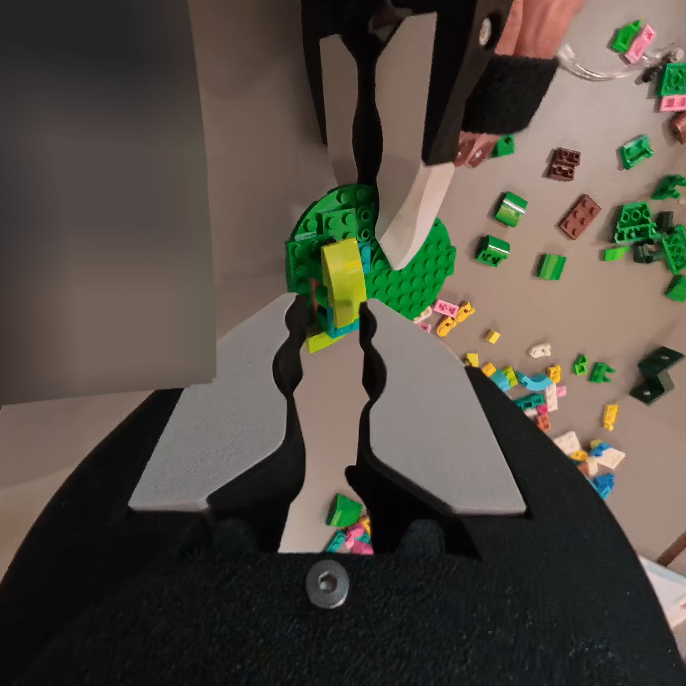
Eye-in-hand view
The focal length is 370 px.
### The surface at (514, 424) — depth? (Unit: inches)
3.1 inches

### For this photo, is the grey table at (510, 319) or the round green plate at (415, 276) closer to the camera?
the round green plate

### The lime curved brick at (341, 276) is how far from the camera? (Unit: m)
0.144 meters

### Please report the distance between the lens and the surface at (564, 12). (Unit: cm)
11.1 centimeters

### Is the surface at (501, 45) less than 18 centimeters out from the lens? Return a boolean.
true

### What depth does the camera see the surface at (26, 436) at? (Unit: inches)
9.2 inches

